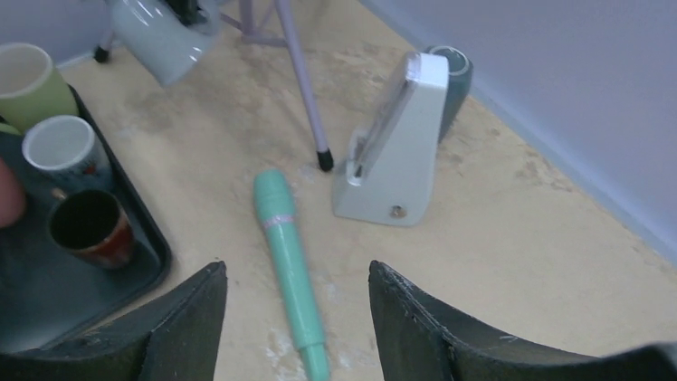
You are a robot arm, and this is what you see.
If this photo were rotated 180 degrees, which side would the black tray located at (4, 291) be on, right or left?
right
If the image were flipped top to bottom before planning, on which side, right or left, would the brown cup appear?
left
